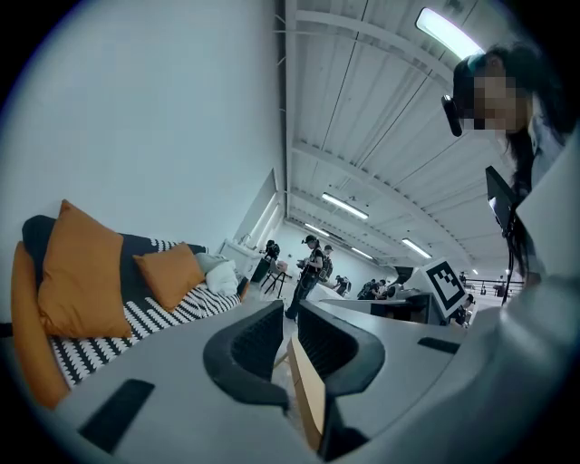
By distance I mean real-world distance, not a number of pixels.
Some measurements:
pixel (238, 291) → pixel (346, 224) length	4.01 m.
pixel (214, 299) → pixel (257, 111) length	1.94 m.
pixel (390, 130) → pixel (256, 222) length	3.30 m.
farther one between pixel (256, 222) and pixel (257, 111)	Pixel (256, 222).
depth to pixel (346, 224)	4.39 m.
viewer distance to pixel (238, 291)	1.39 m.
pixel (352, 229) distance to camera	4.53 m.
